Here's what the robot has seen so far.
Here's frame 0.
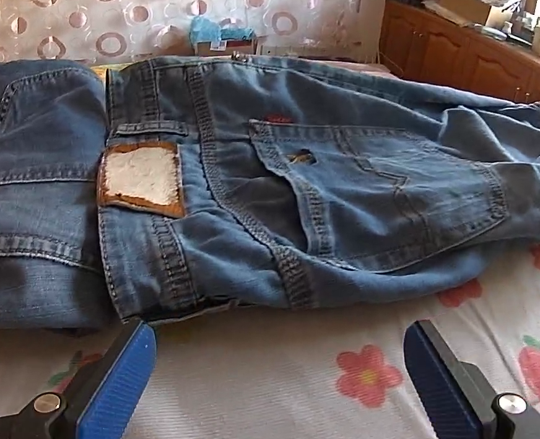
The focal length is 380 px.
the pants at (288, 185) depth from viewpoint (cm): 23
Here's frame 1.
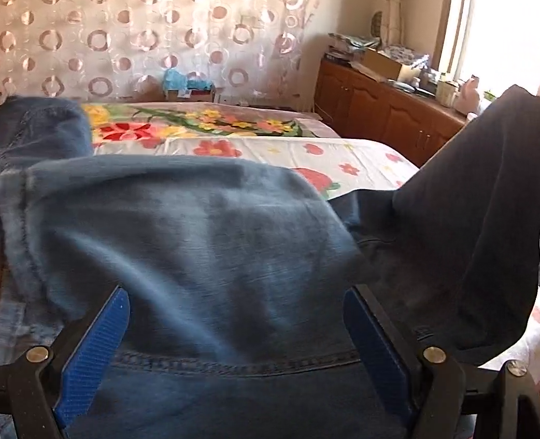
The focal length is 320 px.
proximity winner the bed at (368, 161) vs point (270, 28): bed at (368, 161)
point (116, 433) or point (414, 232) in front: point (116, 433)
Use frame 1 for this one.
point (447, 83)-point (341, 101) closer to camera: point (447, 83)
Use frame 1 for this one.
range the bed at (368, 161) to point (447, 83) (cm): 155
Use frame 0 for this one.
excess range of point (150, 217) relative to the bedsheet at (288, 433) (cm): 5
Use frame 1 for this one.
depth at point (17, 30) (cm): 124
